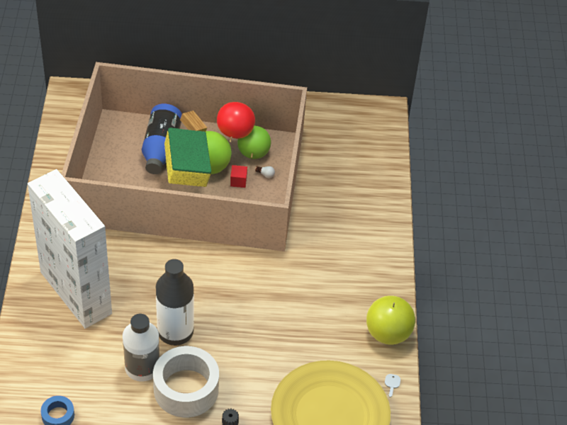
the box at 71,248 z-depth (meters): 2.10
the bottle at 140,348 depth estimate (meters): 2.11
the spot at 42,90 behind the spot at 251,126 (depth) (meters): 1.23
